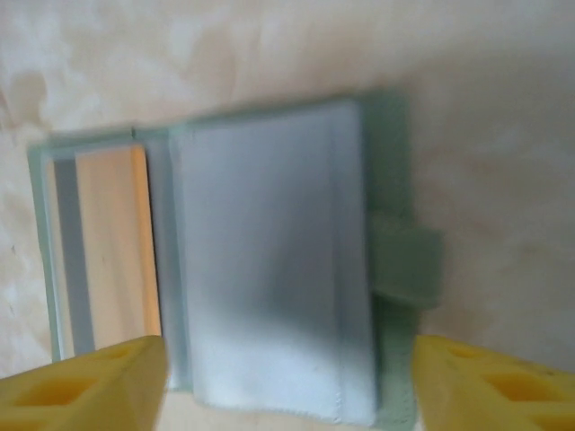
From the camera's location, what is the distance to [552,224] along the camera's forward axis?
92 mm

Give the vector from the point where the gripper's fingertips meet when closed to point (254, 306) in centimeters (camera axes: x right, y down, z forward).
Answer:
(-1.1, -0.7, 2.0)

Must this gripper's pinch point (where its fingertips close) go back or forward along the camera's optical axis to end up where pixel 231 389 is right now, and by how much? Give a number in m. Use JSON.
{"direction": "forward", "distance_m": 0.029}

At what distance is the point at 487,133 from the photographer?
0.313 ft

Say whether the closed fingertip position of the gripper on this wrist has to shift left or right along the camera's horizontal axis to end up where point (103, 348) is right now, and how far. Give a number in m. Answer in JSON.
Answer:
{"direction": "left", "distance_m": 0.043}

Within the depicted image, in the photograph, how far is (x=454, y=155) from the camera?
0.099 m

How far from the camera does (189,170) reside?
0.116 m

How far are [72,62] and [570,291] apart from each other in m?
0.196

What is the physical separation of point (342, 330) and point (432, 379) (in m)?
0.030

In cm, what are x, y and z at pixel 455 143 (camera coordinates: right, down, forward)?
(4.7, -2.1, 9.9)

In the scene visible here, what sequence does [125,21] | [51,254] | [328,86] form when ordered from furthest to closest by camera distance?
[51,254], [125,21], [328,86]

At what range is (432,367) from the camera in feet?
0.267

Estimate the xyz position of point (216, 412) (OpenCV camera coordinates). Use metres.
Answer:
(-0.028, 0.076, 0.138)

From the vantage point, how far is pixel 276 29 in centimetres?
11.5

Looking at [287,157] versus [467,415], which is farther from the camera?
[287,157]

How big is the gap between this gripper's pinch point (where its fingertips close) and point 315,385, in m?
0.026

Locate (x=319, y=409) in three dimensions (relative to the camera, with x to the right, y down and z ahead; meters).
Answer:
(0.010, 0.061, 0.112)

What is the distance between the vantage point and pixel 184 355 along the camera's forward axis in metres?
0.132

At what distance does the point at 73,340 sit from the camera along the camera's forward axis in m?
0.159

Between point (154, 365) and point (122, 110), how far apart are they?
10.3cm

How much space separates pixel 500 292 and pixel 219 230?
0.278ft

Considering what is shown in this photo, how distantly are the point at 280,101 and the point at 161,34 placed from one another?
0.186 feet

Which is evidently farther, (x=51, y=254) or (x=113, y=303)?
(x=51, y=254)

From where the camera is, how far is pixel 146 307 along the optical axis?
13.6cm

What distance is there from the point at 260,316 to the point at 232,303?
1.1 cm

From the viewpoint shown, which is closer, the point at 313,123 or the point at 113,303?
the point at 313,123

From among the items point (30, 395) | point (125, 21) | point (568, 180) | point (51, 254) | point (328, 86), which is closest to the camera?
point (30, 395)
